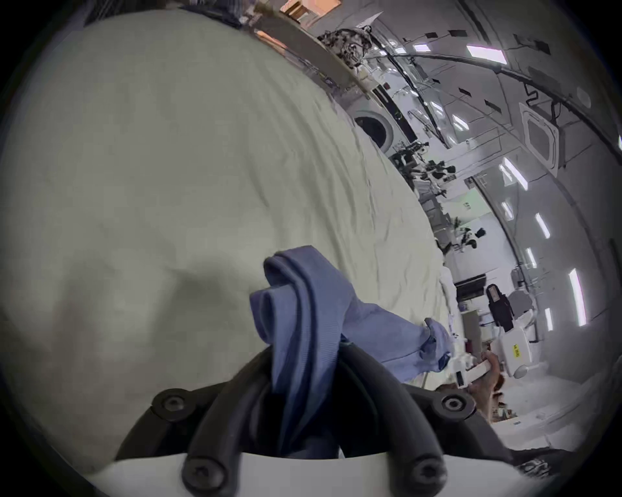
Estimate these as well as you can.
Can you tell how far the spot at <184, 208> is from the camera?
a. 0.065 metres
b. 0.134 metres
b
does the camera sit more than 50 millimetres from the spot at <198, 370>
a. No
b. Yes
b
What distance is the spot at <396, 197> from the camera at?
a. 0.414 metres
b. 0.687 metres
b
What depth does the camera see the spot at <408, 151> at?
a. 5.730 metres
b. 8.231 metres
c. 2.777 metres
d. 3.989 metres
a
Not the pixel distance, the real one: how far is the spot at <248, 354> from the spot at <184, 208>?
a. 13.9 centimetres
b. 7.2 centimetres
a
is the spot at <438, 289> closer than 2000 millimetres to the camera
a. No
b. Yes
b
